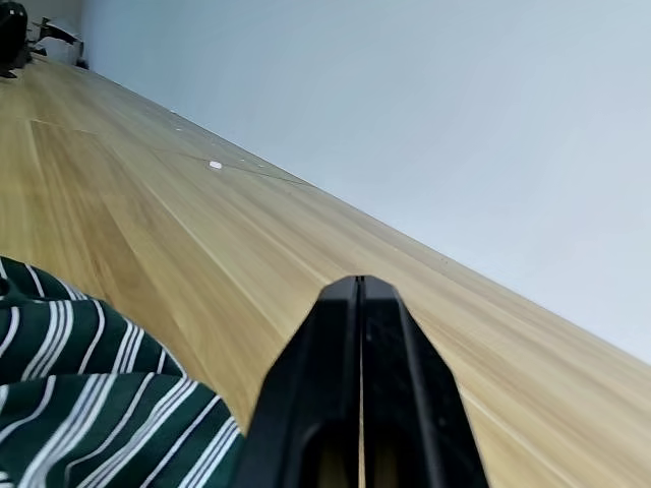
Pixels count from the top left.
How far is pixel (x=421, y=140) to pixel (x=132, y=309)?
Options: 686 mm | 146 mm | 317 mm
686 mm
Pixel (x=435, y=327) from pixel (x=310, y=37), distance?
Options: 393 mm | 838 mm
838 mm
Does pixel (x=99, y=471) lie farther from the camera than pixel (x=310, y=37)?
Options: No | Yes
No
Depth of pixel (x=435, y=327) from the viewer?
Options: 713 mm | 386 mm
386 mm
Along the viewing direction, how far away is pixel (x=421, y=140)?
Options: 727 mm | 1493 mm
727 mm
